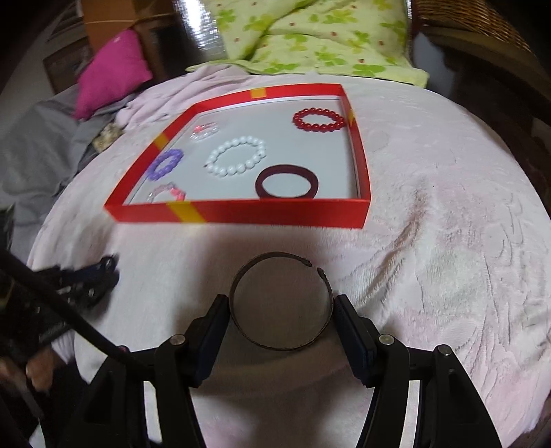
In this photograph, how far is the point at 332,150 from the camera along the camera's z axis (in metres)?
0.197

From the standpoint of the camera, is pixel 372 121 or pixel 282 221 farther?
pixel 372 121

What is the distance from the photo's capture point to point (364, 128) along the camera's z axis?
0.737 feet

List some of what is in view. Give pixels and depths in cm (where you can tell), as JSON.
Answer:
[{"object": "metal bangle", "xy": [281, 303]}, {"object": "red tray", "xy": [241, 212], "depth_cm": 14.8}]

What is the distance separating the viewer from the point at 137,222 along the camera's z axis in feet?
0.617

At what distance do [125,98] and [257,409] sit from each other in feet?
3.048

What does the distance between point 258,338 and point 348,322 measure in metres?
0.056

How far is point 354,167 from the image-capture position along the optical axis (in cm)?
18.0

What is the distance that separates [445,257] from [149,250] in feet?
0.811

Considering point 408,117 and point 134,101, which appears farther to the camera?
point 134,101

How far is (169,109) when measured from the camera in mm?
442

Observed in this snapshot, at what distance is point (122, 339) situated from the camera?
126 millimetres

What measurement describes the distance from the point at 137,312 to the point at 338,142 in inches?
9.90

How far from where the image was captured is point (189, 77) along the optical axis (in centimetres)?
41.5

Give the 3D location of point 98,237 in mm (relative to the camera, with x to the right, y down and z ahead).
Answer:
(-232, -7, 198)

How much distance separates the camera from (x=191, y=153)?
239 mm

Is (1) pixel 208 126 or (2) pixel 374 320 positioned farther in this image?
(1) pixel 208 126

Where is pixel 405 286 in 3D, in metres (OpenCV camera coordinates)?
(0.079, 0.027, 0.115)
